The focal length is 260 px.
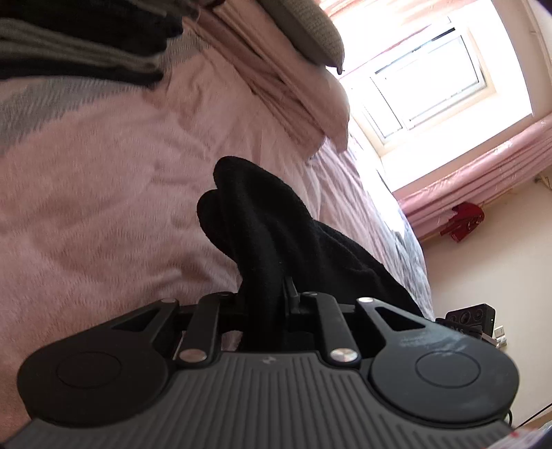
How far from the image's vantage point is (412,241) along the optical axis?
4.585 ft

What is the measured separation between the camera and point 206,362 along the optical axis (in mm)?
57

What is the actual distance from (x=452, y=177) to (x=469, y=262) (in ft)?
2.723

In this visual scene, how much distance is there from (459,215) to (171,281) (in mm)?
2530

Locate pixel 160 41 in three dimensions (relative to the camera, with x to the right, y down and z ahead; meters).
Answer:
(-0.146, -0.237, 0.258)

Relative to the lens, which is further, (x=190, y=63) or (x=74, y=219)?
(x=190, y=63)

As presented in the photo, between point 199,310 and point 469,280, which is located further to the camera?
point 469,280

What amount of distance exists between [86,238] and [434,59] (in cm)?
294.7

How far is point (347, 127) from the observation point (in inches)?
26.10

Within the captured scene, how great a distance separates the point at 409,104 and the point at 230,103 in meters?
2.620

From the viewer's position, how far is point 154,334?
0.218 feet

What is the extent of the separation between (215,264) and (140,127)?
0.639ft

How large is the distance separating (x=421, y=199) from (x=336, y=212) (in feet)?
5.893

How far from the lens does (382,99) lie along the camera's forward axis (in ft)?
7.608

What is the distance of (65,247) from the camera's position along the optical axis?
0.160 m

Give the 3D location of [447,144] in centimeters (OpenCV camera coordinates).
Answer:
(174.8, -73.3, 199.2)

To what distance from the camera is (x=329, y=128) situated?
65.5 cm

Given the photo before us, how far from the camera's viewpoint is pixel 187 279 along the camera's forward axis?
0.802ft

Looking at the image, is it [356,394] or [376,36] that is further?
[376,36]

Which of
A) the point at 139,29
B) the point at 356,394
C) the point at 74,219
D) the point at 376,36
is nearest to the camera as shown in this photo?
the point at 356,394

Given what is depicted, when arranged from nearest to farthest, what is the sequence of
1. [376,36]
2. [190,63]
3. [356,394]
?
[356,394], [190,63], [376,36]

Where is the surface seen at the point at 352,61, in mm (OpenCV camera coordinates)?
(548, -1037, 1391)

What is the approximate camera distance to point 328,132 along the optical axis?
65.9cm
